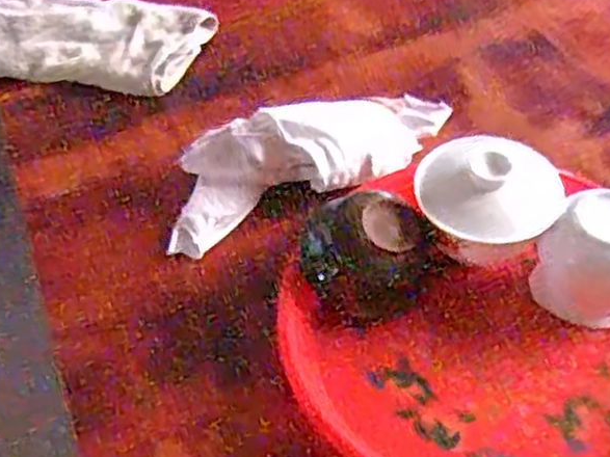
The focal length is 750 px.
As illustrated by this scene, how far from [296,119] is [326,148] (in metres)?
0.030

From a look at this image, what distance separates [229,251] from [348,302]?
98 mm

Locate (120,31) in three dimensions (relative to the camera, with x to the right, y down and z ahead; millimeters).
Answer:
(-170, -181, 693)

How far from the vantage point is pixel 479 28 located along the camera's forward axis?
26.82 inches

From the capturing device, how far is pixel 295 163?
54.5 cm

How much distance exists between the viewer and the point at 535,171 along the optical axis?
0.474 metres

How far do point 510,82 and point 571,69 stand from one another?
0.059m

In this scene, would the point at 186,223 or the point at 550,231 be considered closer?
the point at 550,231

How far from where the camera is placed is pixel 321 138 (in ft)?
1.802

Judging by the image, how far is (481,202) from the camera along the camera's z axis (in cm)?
45.3

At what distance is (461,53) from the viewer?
25.93 inches

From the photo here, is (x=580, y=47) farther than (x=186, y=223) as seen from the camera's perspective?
Yes

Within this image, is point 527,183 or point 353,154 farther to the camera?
point 353,154

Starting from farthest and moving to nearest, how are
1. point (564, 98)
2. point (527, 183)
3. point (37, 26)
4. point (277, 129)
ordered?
1. point (37, 26)
2. point (564, 98)
3. point (277, 129)
4. point (527, 183)

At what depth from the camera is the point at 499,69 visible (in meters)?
0.640

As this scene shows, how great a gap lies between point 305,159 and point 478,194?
14.0 centimetres

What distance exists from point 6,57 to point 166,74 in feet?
0.531

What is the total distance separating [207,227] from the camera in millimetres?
547

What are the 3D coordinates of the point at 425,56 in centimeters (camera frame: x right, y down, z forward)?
(10.5, -15.0, 66.2)

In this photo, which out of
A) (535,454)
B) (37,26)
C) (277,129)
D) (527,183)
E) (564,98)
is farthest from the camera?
(37,26)

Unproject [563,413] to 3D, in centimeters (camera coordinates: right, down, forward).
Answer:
(14.9, 10.7, 43.5)

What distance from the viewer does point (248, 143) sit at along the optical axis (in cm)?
54.1

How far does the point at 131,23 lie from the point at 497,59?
334 mm
